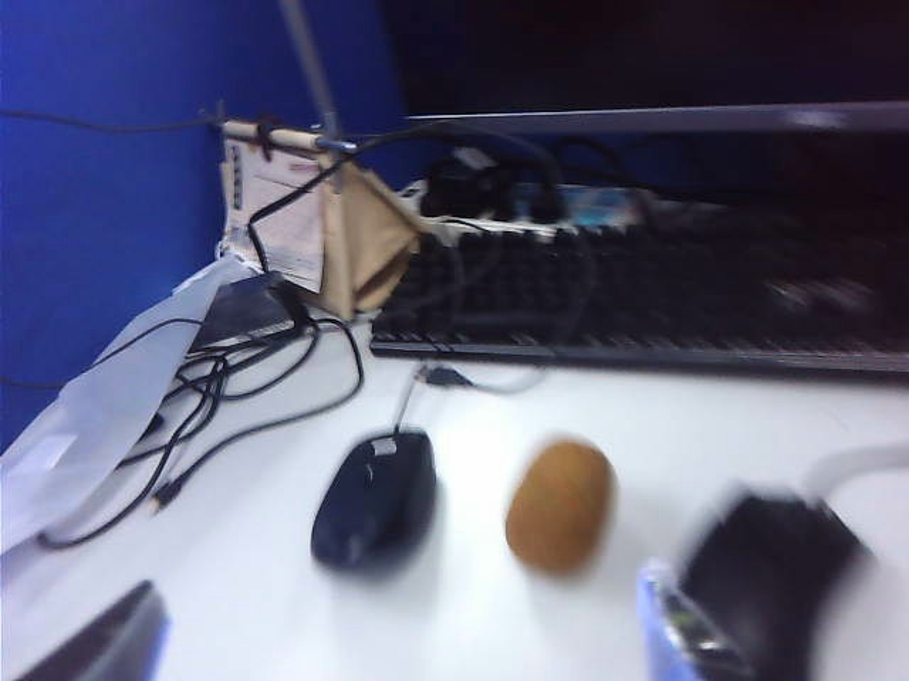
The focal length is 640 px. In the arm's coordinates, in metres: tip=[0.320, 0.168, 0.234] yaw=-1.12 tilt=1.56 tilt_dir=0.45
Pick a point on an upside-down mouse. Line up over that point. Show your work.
Upside-down mouse: pixel (374, 497)
Spot straight below the gripper: below the image
Gap right in the image ≈ -0.079 m
Gap up in the image ≈ 0.190 m
Image right, in the arm's axes = (cos(yaw), sin(yaw)) = (cos(-1.12), sin(-1.12)) = (0.436, -0.900)
Image up, in the arm's axes = (-sin(yaw), cos(yaw)) = (0.900, 0.436)
Move = gap right · image right + gap up · image up = -0.079 · (0.436, -0.900) + 0.190 · (0.900, 0.436) = (0.137, 0.154) m
New position = tip + move = (0.320, 0.168) + (0.137, 0.154) = (0.457, 0.322) m
Length of the move = √(0.137² + 0.154²) = 0.206 m
Already lined up (within 0.02 m)? 0.206 ≥ 0.02, so no
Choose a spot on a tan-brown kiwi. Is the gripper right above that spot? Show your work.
Tan-brown kiwi: pixel (561, 502)
Spot straight below the gripper: below the image
Gap right in the image ≈ 0.021 m
Gap up in the image ≈ 0.158 m
Image right, in the arm's axes = (cos(yaw), sin(yaw)) = (cos(-1.12), sin(-1.12)) = (0.436, -0.900)
Image up, in the arm's axes = (-sin(yaw), cos(yaw)) = (0.900, 0.436)
Move = gap right · image right + gap up · image up = 0.021 · (0.436, -0.900) + 0.158 · (0.900, 0.436) = (0.151, 0.050) m
New position = tip + move = (0.320, 0.168) + (0.151, 0.050) = (0.471, 0.218) m
Length of the move = √(0.151² + 0.050²) = 0.159 m
Lined up (within 0.02 m)? 0.159 ≥ 0.02, so no
